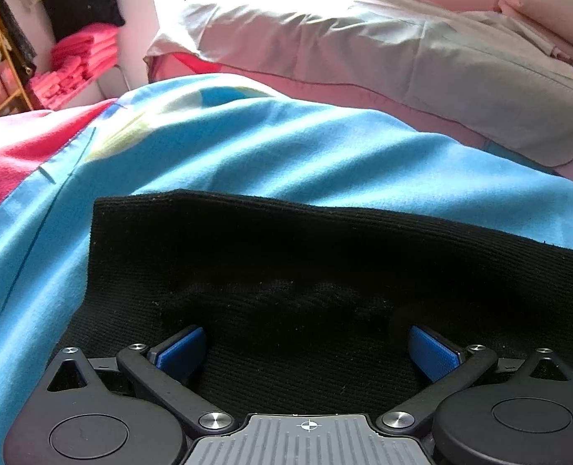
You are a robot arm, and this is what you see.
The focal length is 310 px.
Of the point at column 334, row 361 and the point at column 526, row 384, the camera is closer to the point at column 526, row 384.
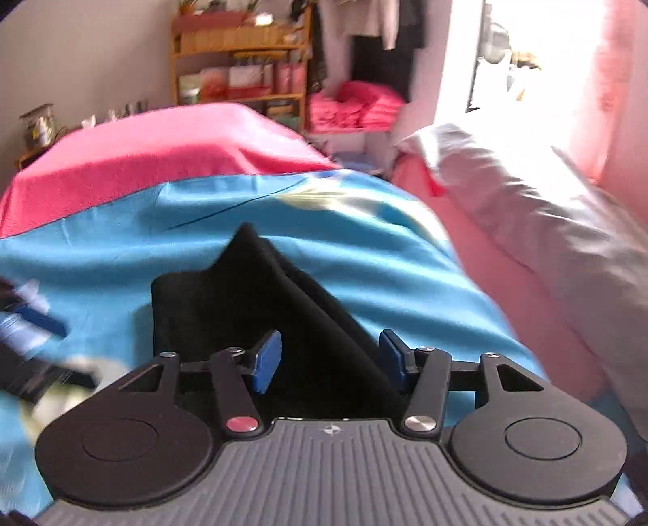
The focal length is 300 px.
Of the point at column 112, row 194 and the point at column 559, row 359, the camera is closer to the point at column 112, row 194.
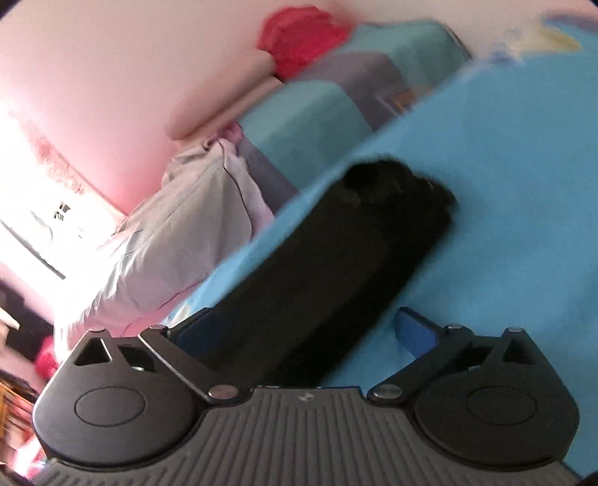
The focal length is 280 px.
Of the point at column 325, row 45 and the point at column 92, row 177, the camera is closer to the point at column 325, row 45.
